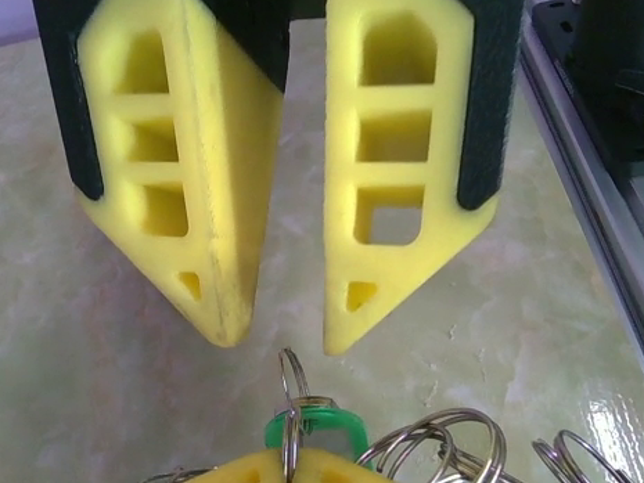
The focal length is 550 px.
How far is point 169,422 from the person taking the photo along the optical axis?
0.257 m

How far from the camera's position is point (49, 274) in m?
0.346

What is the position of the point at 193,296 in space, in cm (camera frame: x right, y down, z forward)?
(-2.3, 1.0, 9.6)

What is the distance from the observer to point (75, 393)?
27.7 centimetres

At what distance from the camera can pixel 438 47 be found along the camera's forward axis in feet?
0.247

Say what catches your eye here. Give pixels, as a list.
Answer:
- green tag [317, 425]
- thin metal ring [288, 384]

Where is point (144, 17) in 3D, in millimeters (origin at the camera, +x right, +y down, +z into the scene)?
(-27, -34, 82)

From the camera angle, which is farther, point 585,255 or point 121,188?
point 585,255

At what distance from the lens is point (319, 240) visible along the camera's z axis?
1.067 ft

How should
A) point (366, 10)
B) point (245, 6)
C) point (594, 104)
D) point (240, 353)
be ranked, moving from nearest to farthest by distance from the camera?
point (366, 10)
point (245, 6)
point (240, 353)
point (594, 104)

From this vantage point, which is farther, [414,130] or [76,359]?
[76,359]

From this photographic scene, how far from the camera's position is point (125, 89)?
89 mm

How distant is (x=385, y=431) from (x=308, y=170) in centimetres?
19.2

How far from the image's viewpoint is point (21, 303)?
13.04 inches

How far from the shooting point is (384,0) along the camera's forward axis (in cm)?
7.5

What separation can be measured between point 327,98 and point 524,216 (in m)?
0.256

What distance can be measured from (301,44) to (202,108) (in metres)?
0.437

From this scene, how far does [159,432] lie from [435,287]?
0.515ft
